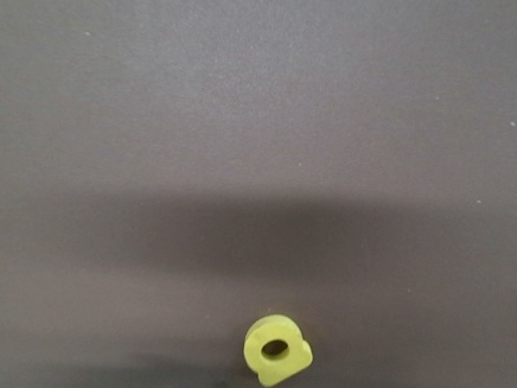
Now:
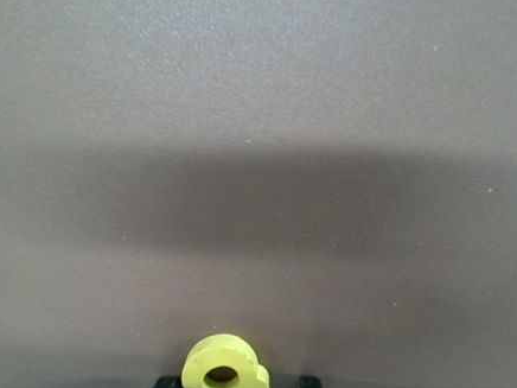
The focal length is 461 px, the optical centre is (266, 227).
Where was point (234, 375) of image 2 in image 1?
[284, 347]
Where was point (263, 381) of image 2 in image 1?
[308, 352]
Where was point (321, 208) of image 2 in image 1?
[353, 215]
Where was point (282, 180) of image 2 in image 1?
[324, 194]
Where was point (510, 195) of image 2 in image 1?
[493, 205]
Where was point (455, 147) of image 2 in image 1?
[452, 170]
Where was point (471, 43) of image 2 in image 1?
[462, 94]
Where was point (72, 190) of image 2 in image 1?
[164, 202]
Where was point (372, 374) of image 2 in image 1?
[391, 347]
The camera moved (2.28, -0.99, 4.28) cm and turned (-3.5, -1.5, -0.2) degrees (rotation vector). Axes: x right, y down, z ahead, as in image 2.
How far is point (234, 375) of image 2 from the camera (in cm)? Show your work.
In image 1: (284, 347)
Lens distortion: small
With the camera's turn undone = (284, 347) rotated by (3.5, 1.5, 0.2) degrees = (295, 318)
Disparity in x = 295 − 234 = 61 px
Pixels from centre = 295 − 266 = 29 px
Depth = (focal length × move right − pixels from centre × move ahead) / disparity = (461 × 2.28 − 29 × 4.28) / 61 = (1051.08 − 124.12) / 61 = 926.96 / 61 = 15.2 cm
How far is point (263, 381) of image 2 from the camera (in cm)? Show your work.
In image 1: (308, 352)
Lens distortion: small
With the camera's turn undone = (308, 352) rotated by (3.5, 1.5, 0.2) degrees = (319, 323)
Disparity in y = 323 − 381 = -58 px
Pixels from centre = 323 − 227 = 96 px
Depth = (focal length × move down − pixels from centre × move ahead) / disparity = (461 × (-0.99) − 96 × 4.28) / (-58) = (-456.39 − 410.88) / (-58) = -867.27 / (-58) = 15.0 cm
